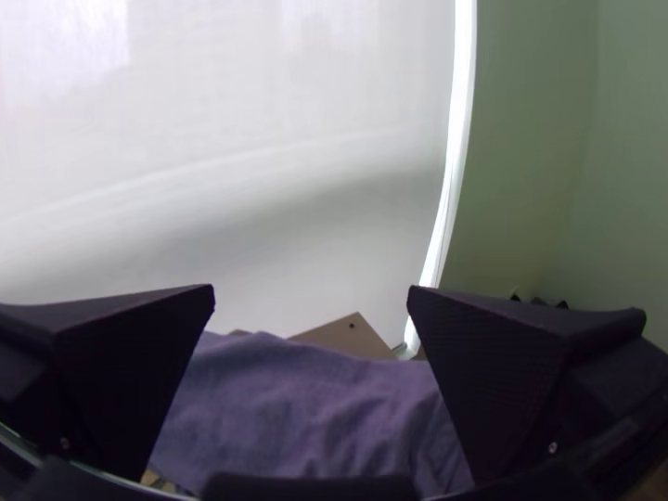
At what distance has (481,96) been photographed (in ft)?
1.543

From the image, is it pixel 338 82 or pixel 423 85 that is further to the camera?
pixel 423 85

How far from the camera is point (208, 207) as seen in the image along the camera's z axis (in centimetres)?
34.5

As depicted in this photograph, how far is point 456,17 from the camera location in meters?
0.377

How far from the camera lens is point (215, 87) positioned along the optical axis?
27.9cm

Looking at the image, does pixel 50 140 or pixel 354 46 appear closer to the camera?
pixel 50 140

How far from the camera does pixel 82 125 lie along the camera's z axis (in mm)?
221

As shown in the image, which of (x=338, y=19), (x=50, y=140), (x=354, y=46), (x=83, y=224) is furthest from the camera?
(x=354, y=46)

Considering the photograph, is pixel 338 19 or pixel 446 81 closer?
pixel 338 19

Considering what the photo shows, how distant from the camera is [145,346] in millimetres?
64

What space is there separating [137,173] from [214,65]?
13.8 centimetres

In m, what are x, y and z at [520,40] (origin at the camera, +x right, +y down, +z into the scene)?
(0.403, -0.417, 0.469)

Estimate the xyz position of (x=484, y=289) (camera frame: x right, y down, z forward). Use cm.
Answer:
(47.0, 13.3, 91.4)

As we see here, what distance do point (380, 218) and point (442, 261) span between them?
0.748ft

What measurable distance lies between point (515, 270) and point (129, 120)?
1182 millimetres

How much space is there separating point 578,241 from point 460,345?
146.3cm

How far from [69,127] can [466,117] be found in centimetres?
56.7

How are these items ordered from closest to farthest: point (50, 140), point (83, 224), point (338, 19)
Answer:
1. point (50, 140)
2. point (83, 224)
3. point (338, 19)

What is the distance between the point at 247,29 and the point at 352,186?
0.835 ft

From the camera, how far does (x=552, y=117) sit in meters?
0.696

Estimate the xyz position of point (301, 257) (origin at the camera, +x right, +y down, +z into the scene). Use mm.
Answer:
(-46, 10, 459)

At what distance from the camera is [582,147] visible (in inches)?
37.48

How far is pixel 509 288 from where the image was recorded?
1.088 meters
